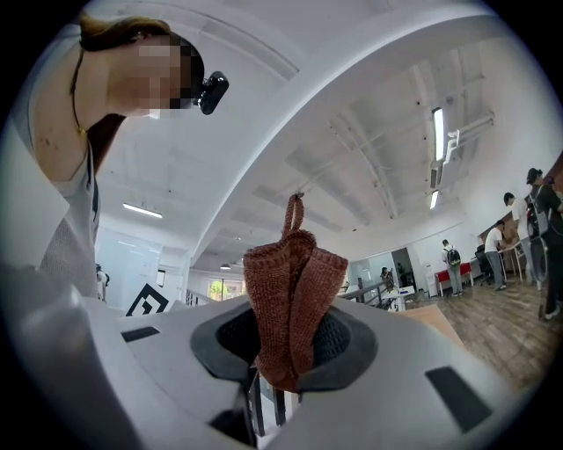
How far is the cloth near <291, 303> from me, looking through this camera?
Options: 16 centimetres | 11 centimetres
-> 11 centimetres
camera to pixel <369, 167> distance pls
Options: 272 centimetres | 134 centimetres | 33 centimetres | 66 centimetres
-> 272 centimetres
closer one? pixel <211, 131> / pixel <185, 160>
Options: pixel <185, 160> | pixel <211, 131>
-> pixel <211, 131>
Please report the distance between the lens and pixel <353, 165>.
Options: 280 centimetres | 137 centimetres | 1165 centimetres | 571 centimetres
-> 280 centimetres
